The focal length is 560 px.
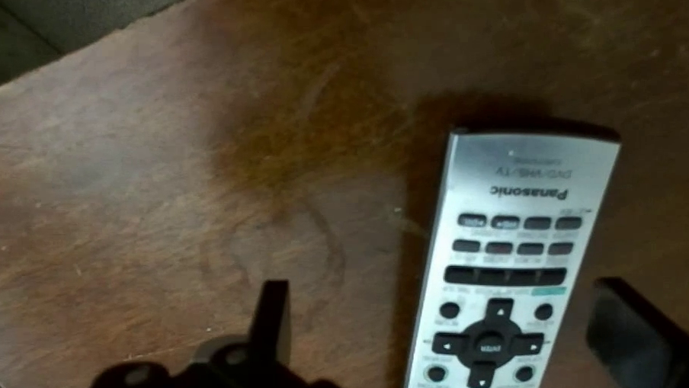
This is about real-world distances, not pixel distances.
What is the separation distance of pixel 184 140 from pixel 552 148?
114mm

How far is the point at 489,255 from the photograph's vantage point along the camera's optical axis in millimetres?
179

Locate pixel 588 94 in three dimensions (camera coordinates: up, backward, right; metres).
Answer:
(0.033, -0.192, 0.082)

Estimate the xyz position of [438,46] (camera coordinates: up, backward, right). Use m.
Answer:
(0.047, -0.180, 0.030)

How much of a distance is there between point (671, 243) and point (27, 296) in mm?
241

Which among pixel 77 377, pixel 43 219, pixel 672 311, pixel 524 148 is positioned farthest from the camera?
pixel 672 311

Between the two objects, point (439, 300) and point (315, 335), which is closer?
point (439, 300)

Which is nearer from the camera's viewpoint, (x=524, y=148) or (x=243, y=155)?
(x=524, y=148)

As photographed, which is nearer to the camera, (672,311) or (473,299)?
(473,299)

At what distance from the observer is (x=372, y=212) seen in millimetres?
198

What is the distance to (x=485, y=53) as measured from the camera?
0.600ft

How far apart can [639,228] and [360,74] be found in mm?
123

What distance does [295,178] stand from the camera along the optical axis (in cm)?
19.1

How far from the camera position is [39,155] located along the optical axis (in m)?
0.18

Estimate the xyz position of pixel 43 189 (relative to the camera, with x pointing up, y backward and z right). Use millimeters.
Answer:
(1, -182, -99)

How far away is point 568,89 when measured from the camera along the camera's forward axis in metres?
0.19

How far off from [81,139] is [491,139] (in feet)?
0.42

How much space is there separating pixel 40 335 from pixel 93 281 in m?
0.03

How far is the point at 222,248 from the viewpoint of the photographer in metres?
0.20

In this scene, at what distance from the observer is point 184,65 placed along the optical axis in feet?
0.57

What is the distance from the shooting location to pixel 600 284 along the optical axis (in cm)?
15.3

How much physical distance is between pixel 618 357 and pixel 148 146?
15.1 cm

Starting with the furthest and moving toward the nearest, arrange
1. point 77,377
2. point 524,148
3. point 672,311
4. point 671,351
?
point 672,311 → point 77,377 → point 524,148 → point 671,351
